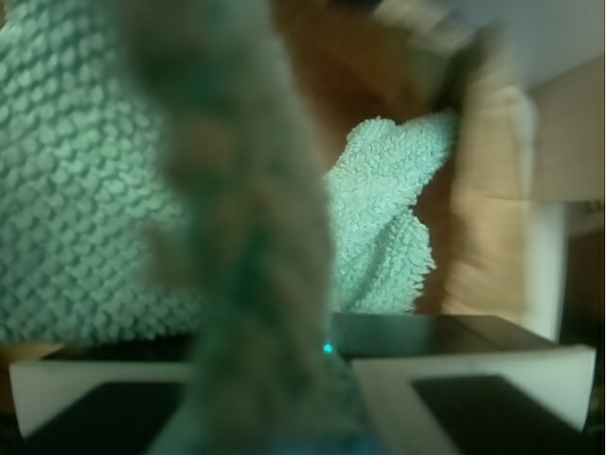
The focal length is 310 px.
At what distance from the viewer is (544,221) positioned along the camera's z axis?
18.5 cm

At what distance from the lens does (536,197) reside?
0.185m
